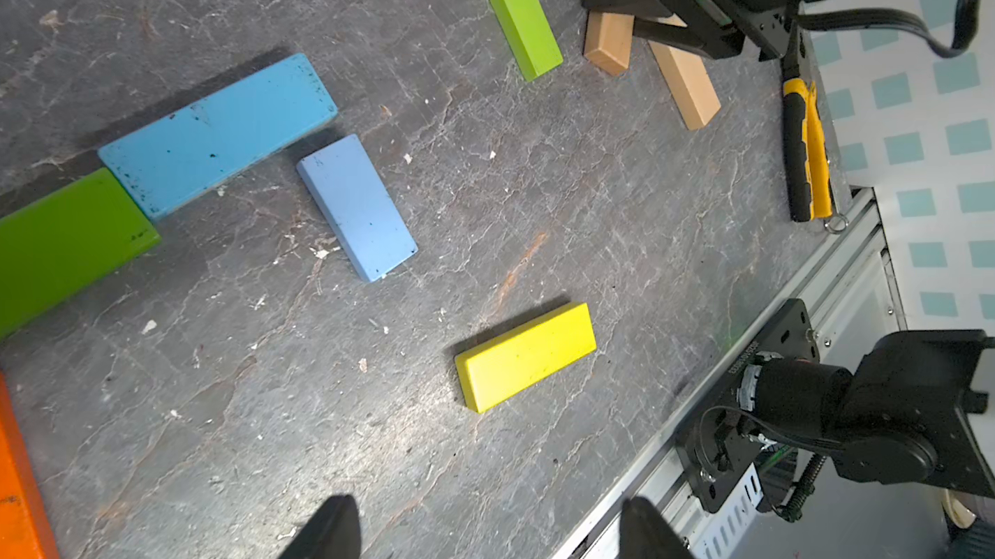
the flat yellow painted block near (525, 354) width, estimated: 3.2 cm
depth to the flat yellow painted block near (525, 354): 26.0 cm
